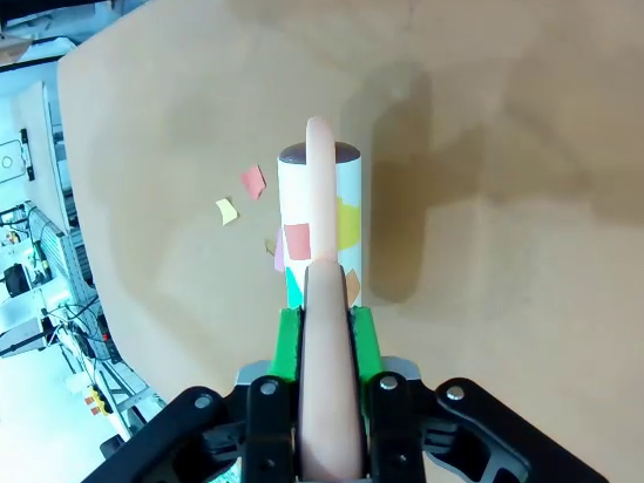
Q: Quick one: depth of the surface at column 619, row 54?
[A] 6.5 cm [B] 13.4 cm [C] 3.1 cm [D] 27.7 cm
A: B
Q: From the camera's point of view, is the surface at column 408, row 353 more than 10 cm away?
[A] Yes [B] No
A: A
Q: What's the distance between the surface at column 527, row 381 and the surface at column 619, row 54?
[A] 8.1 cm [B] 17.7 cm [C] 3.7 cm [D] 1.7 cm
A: B
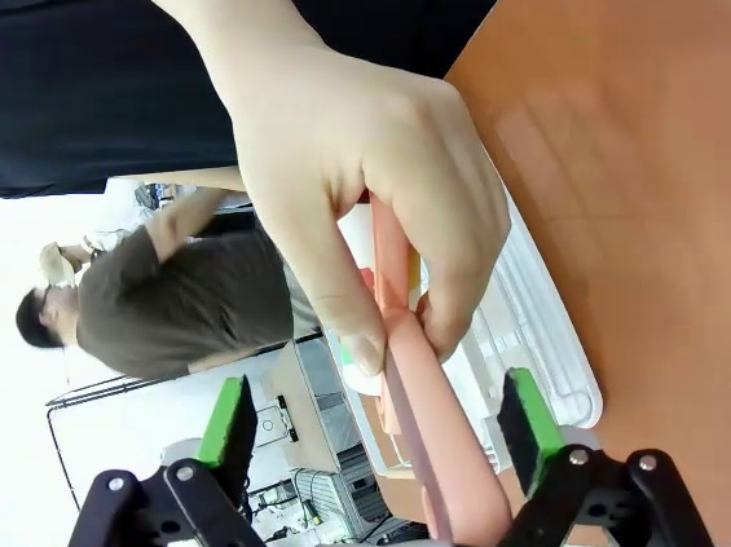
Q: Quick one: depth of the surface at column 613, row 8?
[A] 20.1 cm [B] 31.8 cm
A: B
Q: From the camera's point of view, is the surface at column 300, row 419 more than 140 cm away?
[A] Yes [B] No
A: A
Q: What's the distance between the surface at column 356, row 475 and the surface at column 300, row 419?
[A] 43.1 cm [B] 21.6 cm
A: A
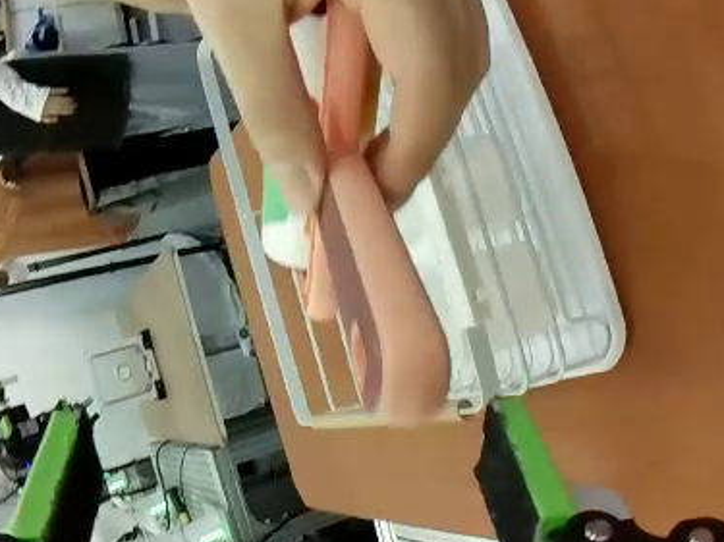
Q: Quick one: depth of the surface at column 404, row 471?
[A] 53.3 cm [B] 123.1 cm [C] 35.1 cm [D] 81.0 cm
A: D
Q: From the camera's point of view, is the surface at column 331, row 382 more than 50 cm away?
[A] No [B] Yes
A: B
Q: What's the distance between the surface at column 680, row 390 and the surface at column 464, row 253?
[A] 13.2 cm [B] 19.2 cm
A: B
